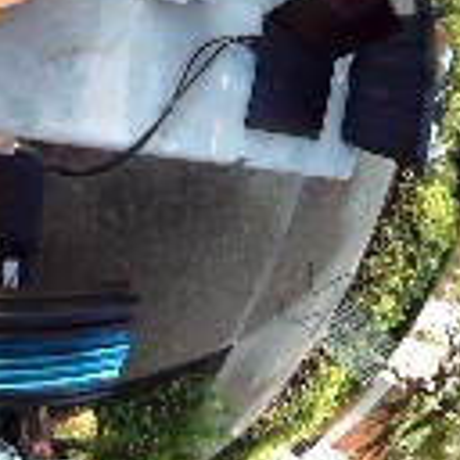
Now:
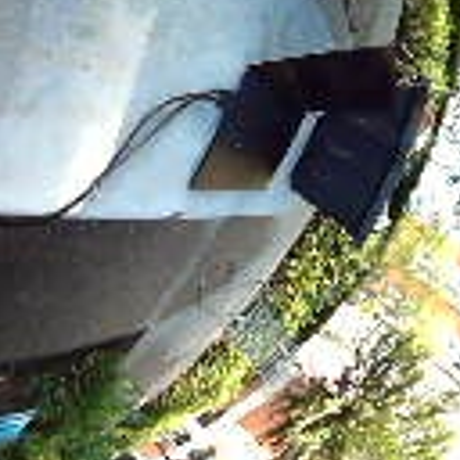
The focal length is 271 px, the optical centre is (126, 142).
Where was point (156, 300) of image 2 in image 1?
[239, 311]
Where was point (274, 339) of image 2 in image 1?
[366, 345]
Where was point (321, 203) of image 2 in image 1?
[373, 147]
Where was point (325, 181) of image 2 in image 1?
[371, 124]
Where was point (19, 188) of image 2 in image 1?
[105, 119]
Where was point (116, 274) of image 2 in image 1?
[195, 282]
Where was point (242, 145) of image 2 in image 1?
[281, 87]
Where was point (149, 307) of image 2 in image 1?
[232, 320]
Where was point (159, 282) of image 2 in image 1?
[239, 289]
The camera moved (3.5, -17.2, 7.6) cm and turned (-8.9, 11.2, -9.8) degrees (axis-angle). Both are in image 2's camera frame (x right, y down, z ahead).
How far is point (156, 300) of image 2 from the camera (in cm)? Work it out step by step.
In image 1: (239, 311)
Lens distortion: too large to triangulate
Estimated depth ~ 188.9 cm
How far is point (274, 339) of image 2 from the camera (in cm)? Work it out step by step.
In image 1: (366, 345)
Lens distortion: too large to triangulate
Estimated depth ~ 370.5 cm
